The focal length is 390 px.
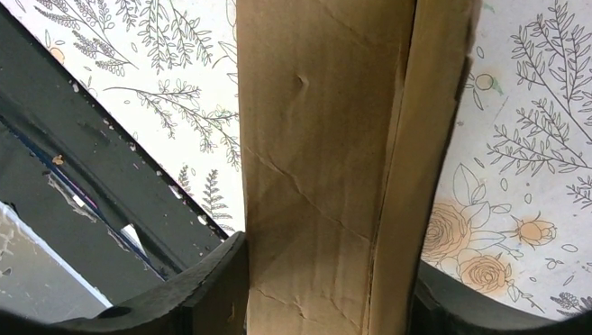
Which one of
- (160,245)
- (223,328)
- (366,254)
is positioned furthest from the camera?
(160,245)

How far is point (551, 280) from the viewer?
0.218 meters

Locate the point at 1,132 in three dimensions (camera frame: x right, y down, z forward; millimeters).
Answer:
(-199, -23, 273)

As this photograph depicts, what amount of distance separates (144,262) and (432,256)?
0.659ft

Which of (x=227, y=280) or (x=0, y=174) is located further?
(x=0, y=174)

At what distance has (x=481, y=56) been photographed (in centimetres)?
19.0

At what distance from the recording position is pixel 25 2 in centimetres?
24.1

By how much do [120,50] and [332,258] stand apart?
18.7 centimetres

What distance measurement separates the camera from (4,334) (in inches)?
1.34

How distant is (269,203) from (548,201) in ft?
0.547

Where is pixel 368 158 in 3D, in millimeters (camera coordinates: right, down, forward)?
(21, -3, 114)

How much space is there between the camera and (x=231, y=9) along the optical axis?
213mm

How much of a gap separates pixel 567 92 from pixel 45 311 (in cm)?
40.5

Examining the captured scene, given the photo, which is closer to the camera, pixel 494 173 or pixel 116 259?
pixel 494 173

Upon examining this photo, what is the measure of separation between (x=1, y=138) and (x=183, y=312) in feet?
0.903

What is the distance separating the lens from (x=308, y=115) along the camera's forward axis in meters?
0.113

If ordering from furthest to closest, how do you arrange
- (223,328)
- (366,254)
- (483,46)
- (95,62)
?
(95,62) → (483,46) → (366,254) → (223,328)

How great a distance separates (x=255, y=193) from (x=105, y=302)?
24.9cm

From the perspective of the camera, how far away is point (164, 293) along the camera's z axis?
0.088m

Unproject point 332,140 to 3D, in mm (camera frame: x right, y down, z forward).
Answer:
(11, -8, 114)

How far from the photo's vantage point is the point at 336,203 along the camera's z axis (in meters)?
0.120

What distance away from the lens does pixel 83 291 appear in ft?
1.015

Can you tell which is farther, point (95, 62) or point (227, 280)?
point (95, 62)
